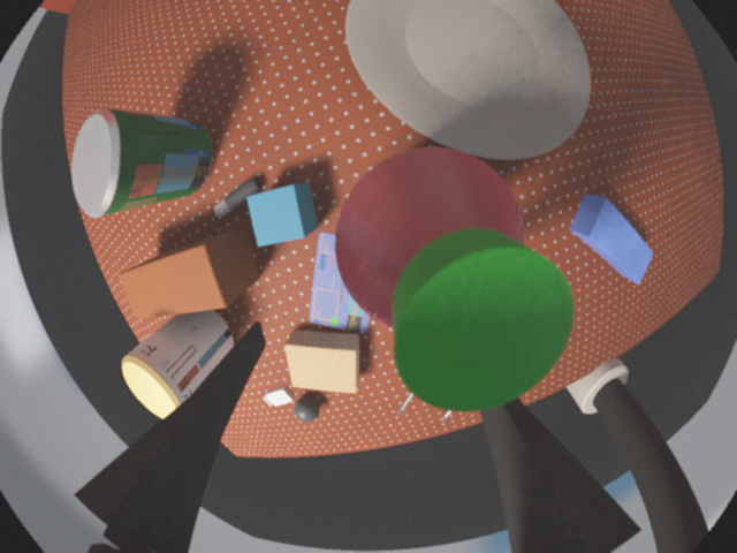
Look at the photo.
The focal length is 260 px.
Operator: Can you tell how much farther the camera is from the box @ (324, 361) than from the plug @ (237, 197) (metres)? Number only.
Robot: 0.034
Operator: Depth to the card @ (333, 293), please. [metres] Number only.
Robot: 0.229
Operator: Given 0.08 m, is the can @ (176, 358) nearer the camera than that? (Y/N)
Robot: N
